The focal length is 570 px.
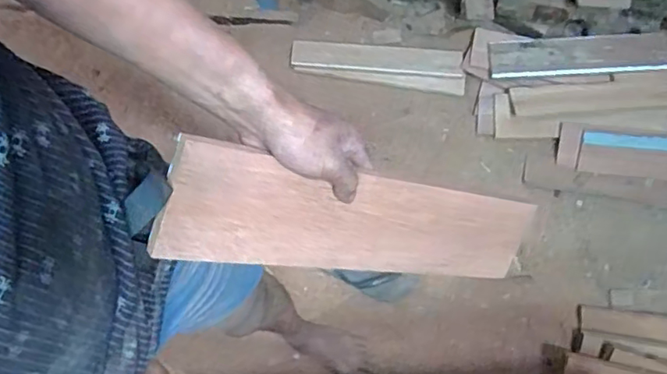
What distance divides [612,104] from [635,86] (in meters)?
0.076

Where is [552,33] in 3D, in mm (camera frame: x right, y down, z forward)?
(603, -422, 1583)

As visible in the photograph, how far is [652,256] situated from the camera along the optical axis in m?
1.446

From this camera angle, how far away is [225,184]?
46.7cm

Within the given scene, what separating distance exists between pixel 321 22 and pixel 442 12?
13.54 inches

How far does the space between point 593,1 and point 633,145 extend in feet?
1.284

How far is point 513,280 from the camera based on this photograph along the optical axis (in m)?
1.417

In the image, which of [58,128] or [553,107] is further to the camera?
[553,107]

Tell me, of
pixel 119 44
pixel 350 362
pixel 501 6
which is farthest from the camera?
pixel 501 6

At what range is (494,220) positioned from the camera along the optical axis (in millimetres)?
666

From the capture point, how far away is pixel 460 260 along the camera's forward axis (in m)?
0.652

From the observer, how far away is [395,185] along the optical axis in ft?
1.854

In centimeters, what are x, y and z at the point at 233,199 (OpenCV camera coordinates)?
(-8.3, 1.1, 47.6)

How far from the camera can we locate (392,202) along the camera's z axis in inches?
22.54

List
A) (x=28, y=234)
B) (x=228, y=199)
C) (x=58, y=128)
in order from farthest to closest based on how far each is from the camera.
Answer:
(x=228, y=199) → (x=58, y=128) → (x=28, y=234)

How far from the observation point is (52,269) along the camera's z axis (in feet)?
1.028

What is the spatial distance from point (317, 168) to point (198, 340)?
0.957 meters

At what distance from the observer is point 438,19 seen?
1.557 metres

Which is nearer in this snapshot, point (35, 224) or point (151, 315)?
point (35, 224)

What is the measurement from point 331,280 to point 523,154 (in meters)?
0.579

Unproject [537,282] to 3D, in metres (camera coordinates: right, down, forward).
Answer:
(0.501, 0.235, 1.419)

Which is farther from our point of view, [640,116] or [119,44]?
[640,116]

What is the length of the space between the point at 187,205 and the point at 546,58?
1.289 m
